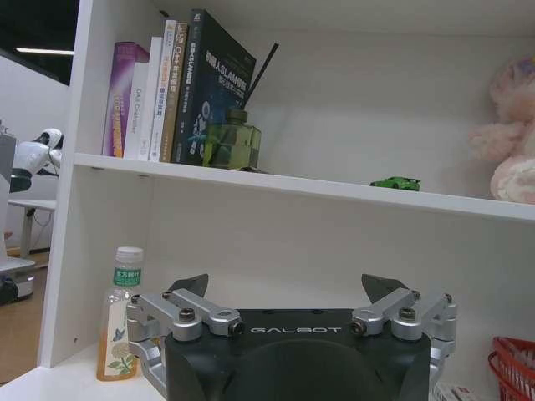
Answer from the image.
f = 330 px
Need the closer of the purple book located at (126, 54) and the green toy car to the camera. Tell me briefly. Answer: Looks like the green toy car.
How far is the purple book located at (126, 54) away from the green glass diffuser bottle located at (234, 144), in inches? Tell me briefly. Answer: That's roughly 9 inches.
